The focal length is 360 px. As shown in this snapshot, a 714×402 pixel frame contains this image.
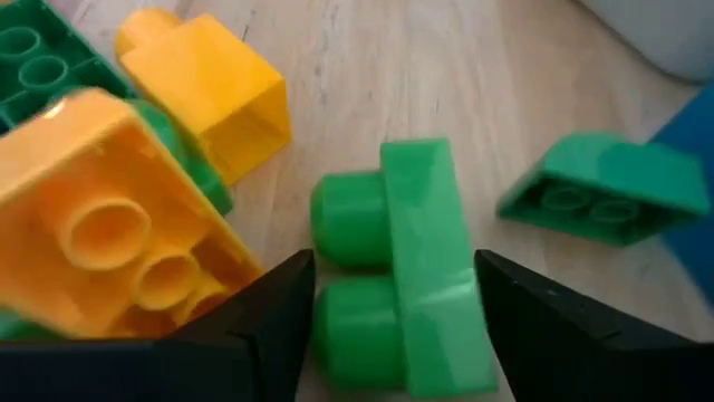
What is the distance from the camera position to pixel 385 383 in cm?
8.7

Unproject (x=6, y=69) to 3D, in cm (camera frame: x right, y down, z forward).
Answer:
(-10.6, -4.0, 10.8)

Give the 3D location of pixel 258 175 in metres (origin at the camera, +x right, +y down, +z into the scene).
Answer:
(-0.035, -0.010, 0.125)

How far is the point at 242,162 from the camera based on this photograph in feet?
0.387

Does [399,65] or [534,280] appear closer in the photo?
[534,280]

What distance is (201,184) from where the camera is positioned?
94 mm

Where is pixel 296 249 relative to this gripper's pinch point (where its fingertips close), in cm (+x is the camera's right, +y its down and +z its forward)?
(-3.1, -0.4, 0.6)

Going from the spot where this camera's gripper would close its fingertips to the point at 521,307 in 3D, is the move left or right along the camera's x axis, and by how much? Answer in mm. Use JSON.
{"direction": "right", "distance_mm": 24}

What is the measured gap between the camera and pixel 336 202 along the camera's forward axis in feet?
0.320

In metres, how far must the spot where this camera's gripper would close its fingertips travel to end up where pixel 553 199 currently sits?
0.055

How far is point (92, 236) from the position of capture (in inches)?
2.42

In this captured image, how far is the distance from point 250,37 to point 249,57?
2.21 inches

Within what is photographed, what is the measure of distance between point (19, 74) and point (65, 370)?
11.4 cm

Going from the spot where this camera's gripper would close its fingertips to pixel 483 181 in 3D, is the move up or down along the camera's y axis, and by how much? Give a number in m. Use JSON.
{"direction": "up", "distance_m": 0.027}

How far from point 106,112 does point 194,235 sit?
0.096ft

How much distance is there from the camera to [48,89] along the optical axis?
10.5 cm

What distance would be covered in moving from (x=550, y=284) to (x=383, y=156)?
52mm

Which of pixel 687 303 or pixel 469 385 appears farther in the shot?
pixel 687 303

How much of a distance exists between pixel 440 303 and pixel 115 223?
2.69 inches

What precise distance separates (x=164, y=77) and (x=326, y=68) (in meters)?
0.068

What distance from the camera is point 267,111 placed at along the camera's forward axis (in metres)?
0.109

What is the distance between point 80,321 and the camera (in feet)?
0.213

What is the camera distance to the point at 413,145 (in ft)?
0.332

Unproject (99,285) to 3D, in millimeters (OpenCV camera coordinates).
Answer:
(-49, 15, 67)

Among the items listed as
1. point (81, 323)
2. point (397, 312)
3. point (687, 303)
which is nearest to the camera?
point (81, 323)

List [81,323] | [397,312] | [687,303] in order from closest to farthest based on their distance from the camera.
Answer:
[81,323] < [397,312] < [687,303]

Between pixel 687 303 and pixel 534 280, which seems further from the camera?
pixel 687 303
